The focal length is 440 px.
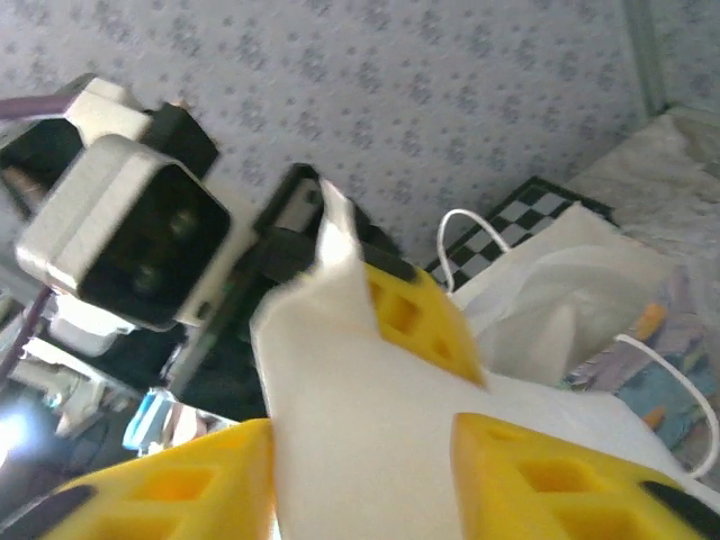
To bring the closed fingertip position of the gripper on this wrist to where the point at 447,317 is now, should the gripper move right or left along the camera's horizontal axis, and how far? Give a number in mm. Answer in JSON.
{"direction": "right", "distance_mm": 24}

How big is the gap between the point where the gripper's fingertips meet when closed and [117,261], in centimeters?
7.3

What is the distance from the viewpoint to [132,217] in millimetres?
106

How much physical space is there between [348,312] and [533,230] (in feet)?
2.212

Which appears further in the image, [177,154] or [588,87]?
[588,87]

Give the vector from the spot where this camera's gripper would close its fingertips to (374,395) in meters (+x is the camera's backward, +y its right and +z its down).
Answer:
(-0.002, 0.002, -0.008)

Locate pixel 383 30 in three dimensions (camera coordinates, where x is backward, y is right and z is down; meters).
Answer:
(-0.635, 0.031, -0.349)

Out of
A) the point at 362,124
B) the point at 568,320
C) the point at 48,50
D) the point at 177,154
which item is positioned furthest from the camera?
the point at 362,124

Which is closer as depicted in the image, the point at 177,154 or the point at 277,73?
the point at 177,154

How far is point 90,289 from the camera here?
10.4 cm

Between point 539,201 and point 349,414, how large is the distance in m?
0.734

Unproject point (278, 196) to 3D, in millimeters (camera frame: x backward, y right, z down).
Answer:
(-173, -33, -29)

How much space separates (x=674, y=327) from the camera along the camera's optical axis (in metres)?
0.320

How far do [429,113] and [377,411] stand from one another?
695 mm

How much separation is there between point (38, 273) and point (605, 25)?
873 millimetres

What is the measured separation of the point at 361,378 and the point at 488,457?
34 mm

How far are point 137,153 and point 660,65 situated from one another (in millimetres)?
917

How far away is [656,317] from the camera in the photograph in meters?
0.299

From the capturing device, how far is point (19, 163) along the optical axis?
0.560ft

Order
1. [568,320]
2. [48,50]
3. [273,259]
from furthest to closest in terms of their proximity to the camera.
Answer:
[48,50]
[568,320]
[273,259]

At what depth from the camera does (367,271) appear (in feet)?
0.461

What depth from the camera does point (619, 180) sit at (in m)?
0.728

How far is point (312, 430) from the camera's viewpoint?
0.297 feet

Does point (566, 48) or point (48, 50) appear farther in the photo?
point (566, 48)

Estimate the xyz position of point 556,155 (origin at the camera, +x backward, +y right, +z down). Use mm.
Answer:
(-823, 367, -216)

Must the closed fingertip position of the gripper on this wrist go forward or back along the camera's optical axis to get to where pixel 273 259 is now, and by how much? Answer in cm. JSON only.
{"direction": "forward", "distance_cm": 5.9}

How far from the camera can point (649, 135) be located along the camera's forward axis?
0.752m
